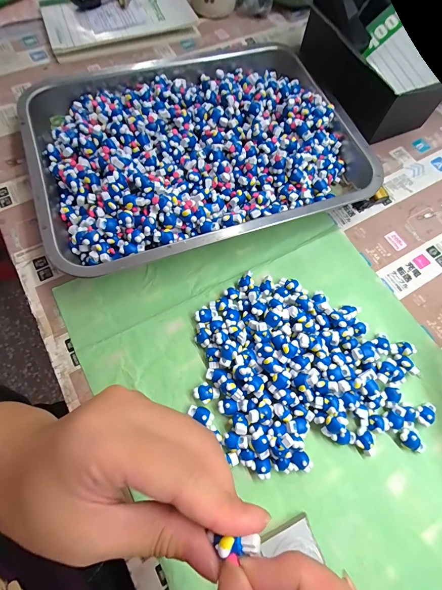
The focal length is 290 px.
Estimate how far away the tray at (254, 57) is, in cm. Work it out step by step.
Opposite edges: (33, 205), (356, 126)
Real size ≈ 37.4 cm
Apparent size = √((356 − 33)² + (205 − 126)²) = 333 px
Distance from the camera = focal length × real size ÷ apparent size = 290 × 37.4 ÷ 333 = 32.6 cm
